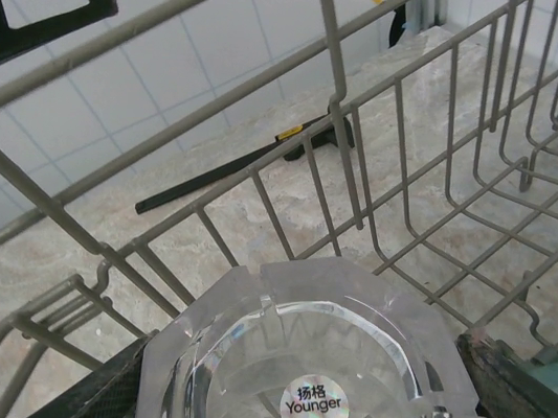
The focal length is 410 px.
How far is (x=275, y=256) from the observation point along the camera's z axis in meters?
0.349

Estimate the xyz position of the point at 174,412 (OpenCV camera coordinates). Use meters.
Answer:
(-0.019, 0.038, 0.076)

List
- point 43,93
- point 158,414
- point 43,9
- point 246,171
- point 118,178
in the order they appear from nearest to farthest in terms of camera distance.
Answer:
point 158,414 → point 246,171 → point 43,9 → point 43,93 → point 118,178

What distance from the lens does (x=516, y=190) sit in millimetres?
331

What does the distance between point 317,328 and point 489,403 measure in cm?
3.6

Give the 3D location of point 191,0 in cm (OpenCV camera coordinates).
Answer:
(-2.6, -6.2, 12.3)

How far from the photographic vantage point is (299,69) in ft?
1.810

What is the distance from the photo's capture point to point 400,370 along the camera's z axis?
0.265 feet

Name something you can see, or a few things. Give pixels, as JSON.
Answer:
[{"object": "clear glass", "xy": [315, 377]}]

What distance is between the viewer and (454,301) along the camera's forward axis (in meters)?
0.282

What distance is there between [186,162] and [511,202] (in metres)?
0.330

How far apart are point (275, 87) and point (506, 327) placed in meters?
0.409

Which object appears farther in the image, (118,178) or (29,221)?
(118,178)

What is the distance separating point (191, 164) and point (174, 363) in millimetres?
397

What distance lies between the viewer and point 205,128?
542mm

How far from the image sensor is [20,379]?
17.6 centimetres

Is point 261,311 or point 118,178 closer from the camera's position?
point 261,311

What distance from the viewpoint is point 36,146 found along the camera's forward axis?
46.8cm
